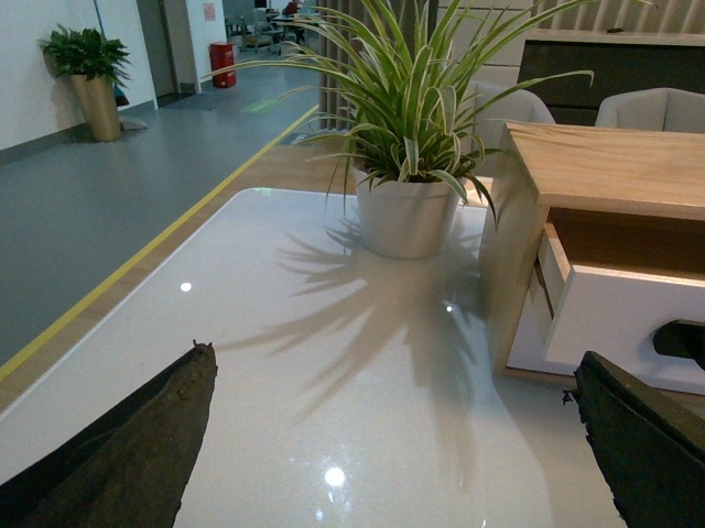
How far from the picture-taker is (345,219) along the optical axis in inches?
31.80

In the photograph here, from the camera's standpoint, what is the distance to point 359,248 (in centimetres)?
71.8

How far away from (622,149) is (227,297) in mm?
516

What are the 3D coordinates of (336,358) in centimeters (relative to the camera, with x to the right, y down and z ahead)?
(-1.7, 9.9, 49.4)

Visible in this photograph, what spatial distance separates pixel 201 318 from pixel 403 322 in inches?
10.04

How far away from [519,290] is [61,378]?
47.5cm

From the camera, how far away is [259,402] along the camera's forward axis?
17.18 inches

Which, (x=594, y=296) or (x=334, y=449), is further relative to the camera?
(x=334, y=449)

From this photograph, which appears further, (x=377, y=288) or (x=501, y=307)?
(x=377, y=288)

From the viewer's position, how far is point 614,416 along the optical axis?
0.278 feet

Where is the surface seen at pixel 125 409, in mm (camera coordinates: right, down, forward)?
(-39, 24, 75)

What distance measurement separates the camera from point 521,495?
0.355 m

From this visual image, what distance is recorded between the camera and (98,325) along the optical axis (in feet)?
1.768

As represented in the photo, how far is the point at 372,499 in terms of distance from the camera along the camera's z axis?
13.81 inches

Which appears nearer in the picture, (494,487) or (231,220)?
(494,487)

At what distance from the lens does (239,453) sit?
0.385m

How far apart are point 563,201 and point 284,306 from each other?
0.357m
